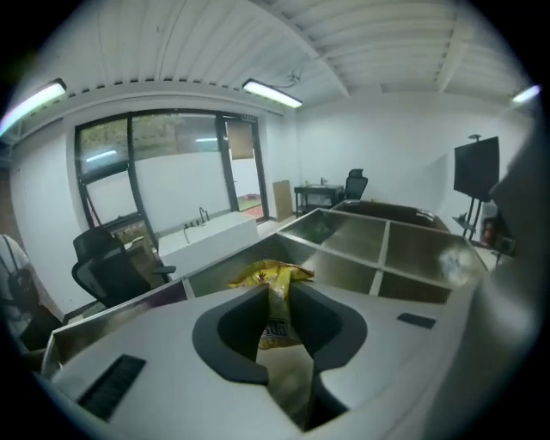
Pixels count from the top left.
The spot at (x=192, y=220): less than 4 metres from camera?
yes
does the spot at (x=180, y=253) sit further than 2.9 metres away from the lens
no
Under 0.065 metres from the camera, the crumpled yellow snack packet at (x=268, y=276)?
no
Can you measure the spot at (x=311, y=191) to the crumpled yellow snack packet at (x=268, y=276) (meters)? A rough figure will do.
2.7 metres
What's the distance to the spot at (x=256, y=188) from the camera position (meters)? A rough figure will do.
2.8 metres
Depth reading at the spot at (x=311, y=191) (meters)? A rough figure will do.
2.6 metres
